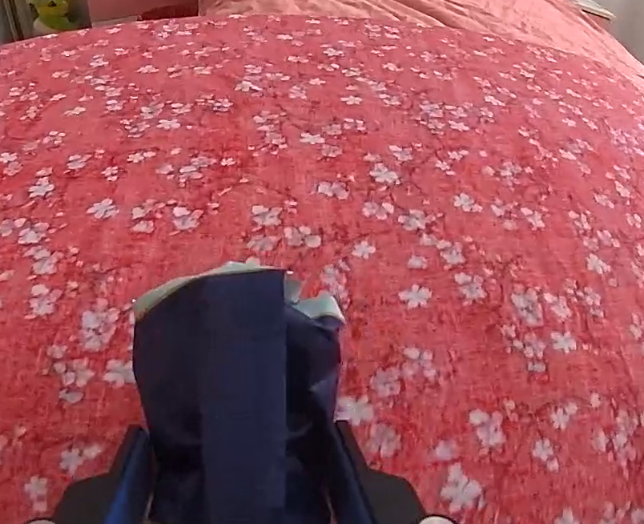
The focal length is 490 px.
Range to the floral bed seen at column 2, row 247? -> About 16.0 cm.
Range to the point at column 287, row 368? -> About 10.6 cm.
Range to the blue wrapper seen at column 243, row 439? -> About 9.2 cm.
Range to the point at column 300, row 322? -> About 11.0 cm.
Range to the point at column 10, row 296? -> About 14.4 cm.
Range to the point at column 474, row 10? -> About 131.8 cm.
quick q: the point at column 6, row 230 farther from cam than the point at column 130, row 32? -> No.
